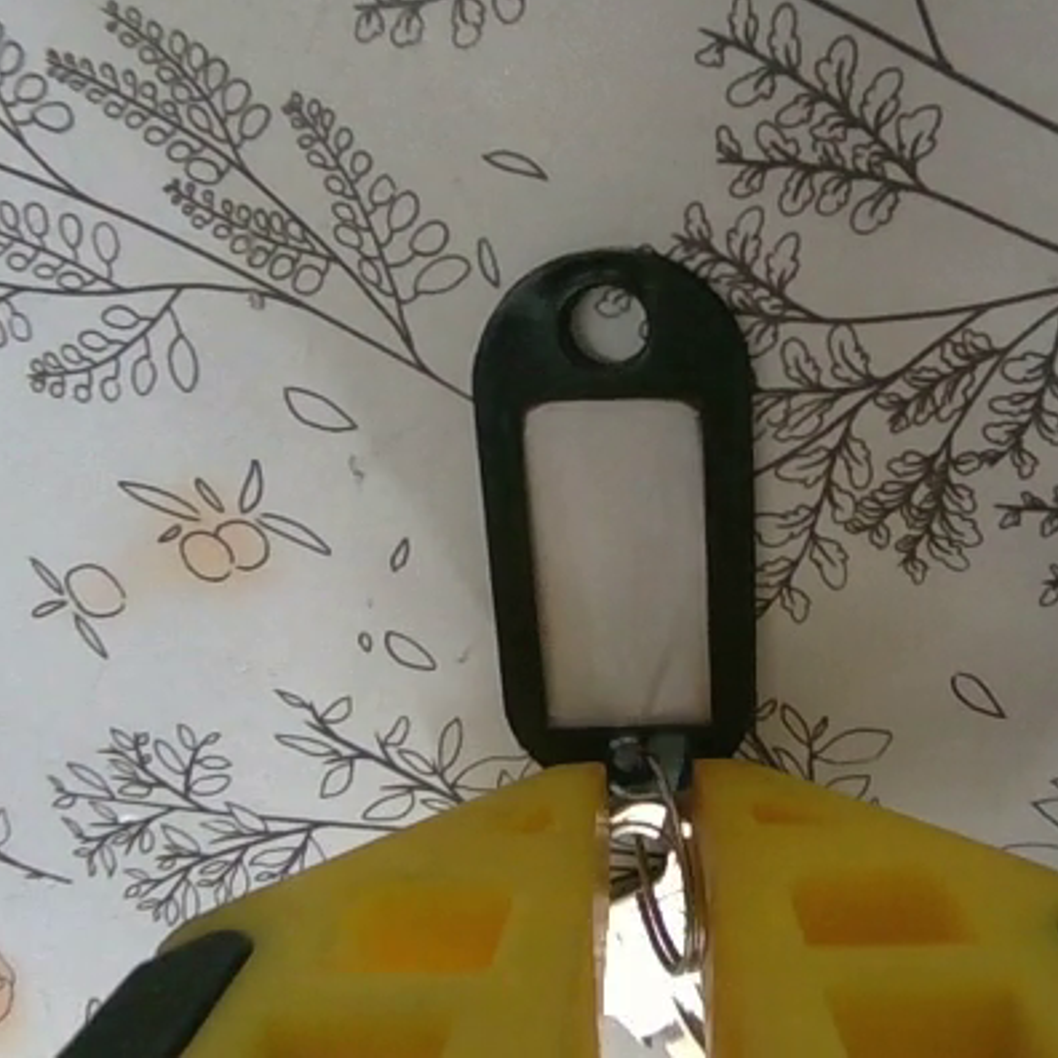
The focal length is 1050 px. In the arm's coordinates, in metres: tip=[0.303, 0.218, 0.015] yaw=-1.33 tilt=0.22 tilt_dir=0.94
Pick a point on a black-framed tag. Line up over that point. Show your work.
Black-framed tag: pixel (610, 508)
Where the gripper would land: (653, 804)
Error right in the picture ≈ -0.003 m
Error up in the picture ≈ 0.029 m
Picture right, in the arm's axes = (cos(yaw), sin(yaw)) = (cos(-1.33), sin(-1.33)) = (0.238, -0.971)
Picture up, in the arm's axes = (-sin(yaw), cos(yaw)) = (0.971, 0.238)
Move = error right × picture right + error up × picture up = -0.003 × (0.238, -0.971) + 0.029 × (0.971, 0.238) = (0.027, 0.010) m
Target = tip + move = (0.303, 0.218) + (0.027, 0.010) = (0.330, 0.228) m
Length of the move = √(0.027² + 0.010²) = 0.029 m
Already lined up (within 0.02 m)? 0.029 ≥ 0.02, so no
